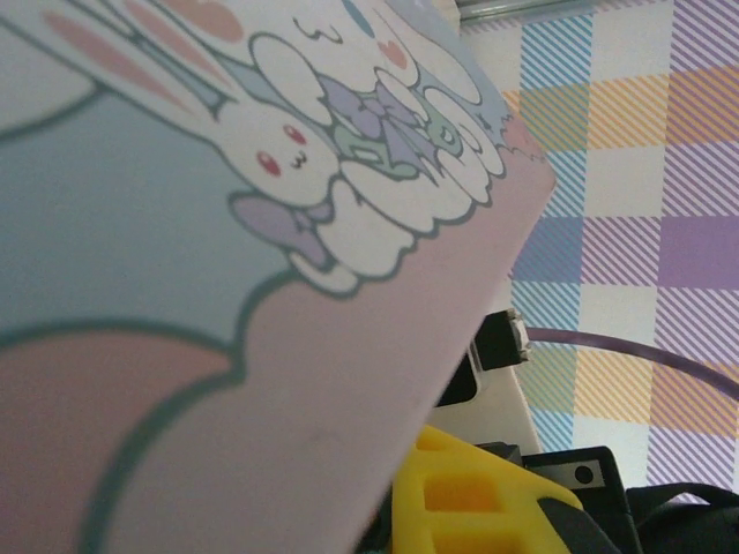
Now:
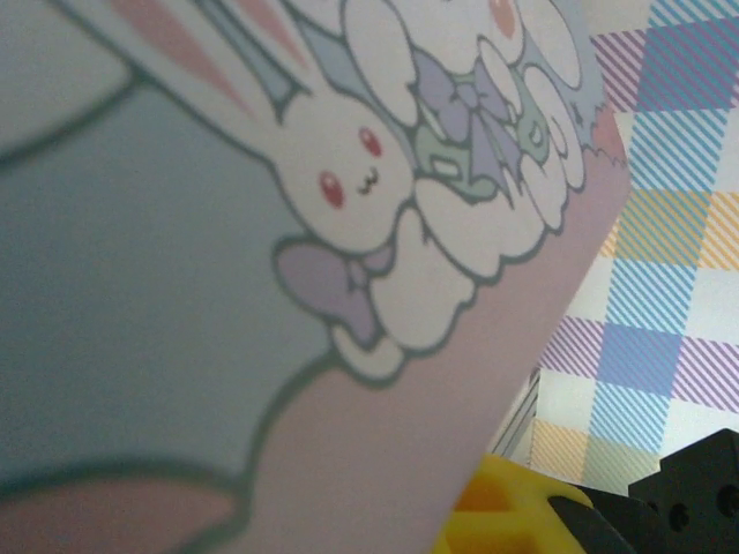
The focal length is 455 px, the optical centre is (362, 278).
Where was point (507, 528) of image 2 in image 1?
on the gripper
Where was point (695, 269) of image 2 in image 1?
[572, 415]
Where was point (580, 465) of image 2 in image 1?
out of view
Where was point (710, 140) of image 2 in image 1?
[570, 306]
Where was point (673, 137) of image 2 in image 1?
[543, 302]
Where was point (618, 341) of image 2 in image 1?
hidden
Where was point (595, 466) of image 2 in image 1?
out of view
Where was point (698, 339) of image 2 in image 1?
hidden
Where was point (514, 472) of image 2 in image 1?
on the gripper
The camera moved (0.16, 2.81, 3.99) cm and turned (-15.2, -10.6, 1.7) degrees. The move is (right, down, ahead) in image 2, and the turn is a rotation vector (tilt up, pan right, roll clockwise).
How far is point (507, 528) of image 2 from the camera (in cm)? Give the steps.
In image 1: it moves with the camera, so can't triangulate
Depth ≈ 5.7 cm
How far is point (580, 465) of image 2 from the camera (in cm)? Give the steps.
In image 1: out of view, so can't triangulate
Depth ≈ 67.1 cm
